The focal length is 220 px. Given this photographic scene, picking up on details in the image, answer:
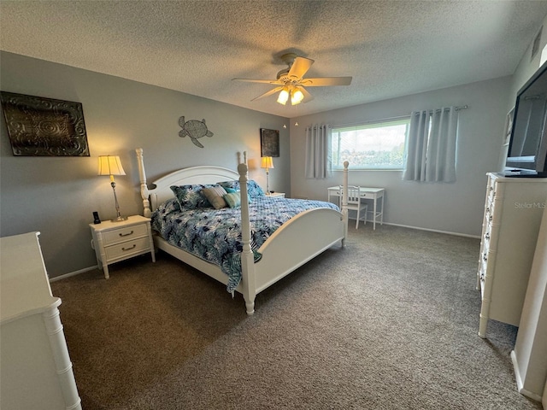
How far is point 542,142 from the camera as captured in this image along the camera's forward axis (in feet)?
4.07

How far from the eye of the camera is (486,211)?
2.01 metres

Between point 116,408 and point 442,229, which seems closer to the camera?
point 116,408

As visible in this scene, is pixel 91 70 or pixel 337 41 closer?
pixel 337 41

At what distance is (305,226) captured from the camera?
7.89 ft

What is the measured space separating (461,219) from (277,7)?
13.0 feet

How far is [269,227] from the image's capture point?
2.11m

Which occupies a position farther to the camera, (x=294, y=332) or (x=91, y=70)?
(x=91, y=70)

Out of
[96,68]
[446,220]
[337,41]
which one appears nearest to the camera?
[337,41]

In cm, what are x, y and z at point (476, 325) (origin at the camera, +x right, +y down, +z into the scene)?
(153, 91, 169)

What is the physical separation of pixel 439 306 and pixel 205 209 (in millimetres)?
2671

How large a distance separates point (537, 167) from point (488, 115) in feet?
8.96

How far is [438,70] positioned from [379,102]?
1356 mm

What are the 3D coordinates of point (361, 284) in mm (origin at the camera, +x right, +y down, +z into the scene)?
(900, 812, 2307)

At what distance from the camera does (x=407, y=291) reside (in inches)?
84.7

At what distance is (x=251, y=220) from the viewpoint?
2.28m

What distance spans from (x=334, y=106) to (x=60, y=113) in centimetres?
416

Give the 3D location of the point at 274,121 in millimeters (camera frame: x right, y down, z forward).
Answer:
(29, -1862, 5016)

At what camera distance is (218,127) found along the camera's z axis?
393 centimetres

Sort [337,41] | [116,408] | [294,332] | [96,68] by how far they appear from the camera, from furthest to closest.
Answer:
[96,68]
[337,41]
[294,332]
[116,408]

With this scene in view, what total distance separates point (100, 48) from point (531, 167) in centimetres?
352

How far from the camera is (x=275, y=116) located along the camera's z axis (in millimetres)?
5035

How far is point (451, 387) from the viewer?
125 cm
